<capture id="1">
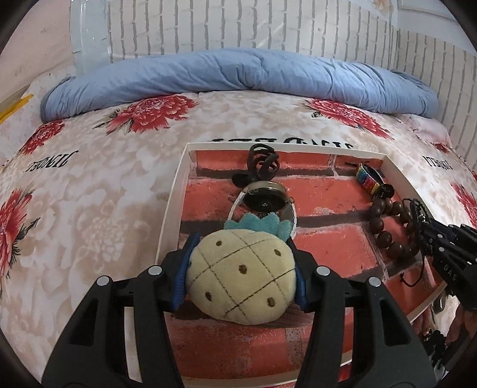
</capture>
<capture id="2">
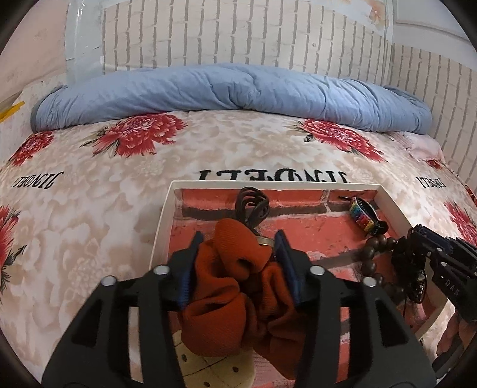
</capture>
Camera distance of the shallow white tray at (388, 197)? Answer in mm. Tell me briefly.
Estimated at 230 mm.
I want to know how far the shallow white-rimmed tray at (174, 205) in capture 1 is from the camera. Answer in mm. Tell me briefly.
Close to 160 mm.
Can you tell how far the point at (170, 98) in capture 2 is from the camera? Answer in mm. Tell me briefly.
Close to 483 mm.
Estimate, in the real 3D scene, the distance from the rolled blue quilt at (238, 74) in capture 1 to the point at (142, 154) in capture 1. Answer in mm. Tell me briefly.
It's about 413 mm.
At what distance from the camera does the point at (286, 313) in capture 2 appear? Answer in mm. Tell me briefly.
Approximately 68 mm.
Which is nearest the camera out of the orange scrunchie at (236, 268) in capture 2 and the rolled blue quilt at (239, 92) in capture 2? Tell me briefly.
The orange scrunchie, it seems.
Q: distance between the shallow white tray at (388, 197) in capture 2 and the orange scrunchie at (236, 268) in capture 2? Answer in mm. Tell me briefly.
It comes to 287 mm.
